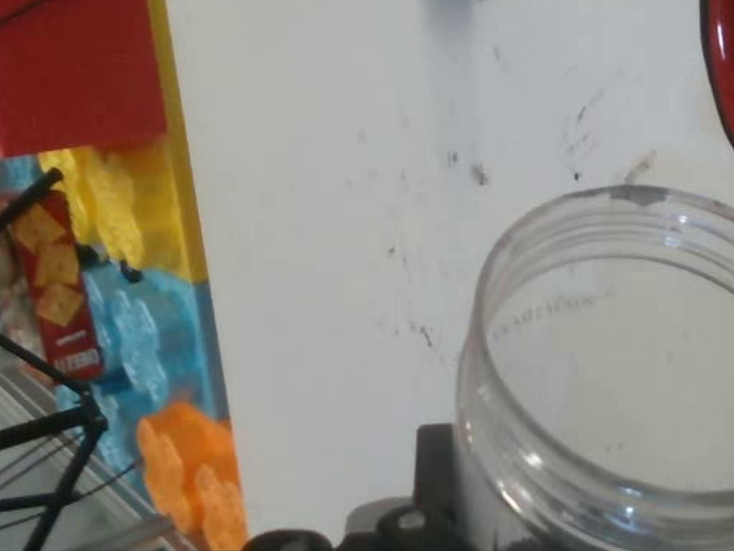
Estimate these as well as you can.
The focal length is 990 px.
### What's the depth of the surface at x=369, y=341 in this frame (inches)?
21.8 inches

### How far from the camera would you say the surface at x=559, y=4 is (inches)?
15.1 inches

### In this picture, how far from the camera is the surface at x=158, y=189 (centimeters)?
97.5 centimeters

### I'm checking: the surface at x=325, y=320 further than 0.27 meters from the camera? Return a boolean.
true

